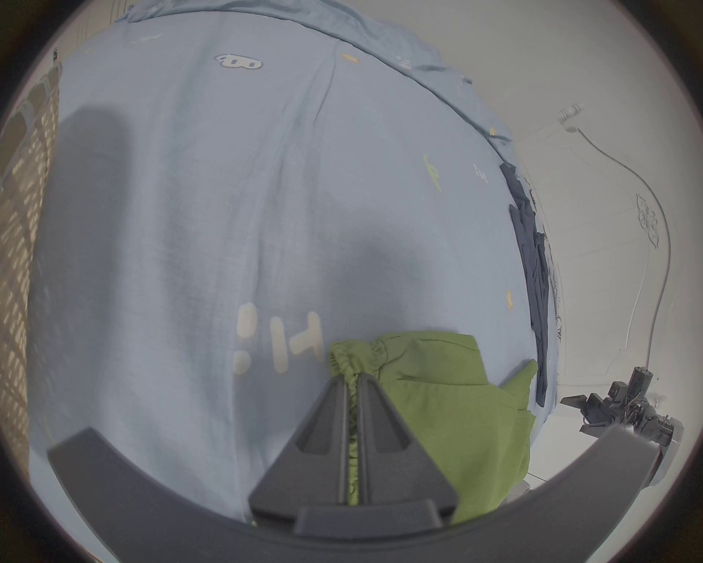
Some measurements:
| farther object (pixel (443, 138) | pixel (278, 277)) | pixel (443, 138) |
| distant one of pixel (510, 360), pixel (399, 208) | pixel (510, 360) |
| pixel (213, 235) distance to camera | 8.0cm |
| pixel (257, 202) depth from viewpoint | 9.4cm |
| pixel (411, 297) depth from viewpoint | 13.6cm |
